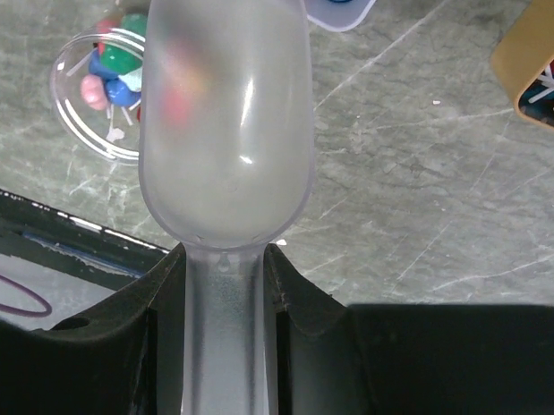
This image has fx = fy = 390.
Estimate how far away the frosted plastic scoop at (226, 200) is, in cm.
12.9
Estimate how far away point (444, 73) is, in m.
0.232
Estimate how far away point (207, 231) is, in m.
0.123
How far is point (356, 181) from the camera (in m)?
0.301
